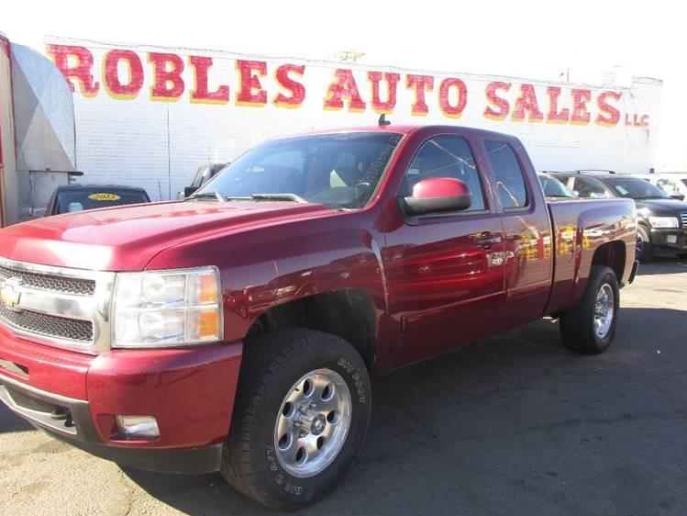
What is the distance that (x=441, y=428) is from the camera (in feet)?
12.7

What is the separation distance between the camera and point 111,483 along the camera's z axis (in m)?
3.12

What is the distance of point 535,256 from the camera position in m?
4.41

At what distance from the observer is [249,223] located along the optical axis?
2.80m

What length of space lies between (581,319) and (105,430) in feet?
13.7

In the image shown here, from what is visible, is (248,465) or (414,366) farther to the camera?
(414,366)

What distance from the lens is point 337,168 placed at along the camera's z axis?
3.69m

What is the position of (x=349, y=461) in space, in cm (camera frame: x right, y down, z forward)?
(3, 103, 305)

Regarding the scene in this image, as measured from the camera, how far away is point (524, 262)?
14.0ft

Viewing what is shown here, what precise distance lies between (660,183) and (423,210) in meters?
13.3

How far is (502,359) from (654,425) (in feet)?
5.10

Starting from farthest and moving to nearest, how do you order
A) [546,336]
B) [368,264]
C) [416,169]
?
[546,336] → [416,169] → [368,264]

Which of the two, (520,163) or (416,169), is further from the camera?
(520,163)

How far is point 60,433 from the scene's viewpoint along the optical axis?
255 cm

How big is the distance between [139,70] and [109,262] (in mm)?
14926

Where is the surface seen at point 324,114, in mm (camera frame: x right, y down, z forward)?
(-577, -4288, 17990)

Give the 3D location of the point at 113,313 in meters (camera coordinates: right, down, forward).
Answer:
(-0.91, 0.22, 2.36)

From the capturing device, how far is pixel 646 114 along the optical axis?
75.6 feet

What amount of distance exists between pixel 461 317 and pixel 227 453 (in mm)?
1796

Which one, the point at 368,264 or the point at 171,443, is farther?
the point at 368,264

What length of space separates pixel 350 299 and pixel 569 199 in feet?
9.84

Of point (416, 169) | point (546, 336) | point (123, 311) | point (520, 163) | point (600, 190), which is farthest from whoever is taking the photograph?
point (600, 190)

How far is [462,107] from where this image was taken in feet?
64.7
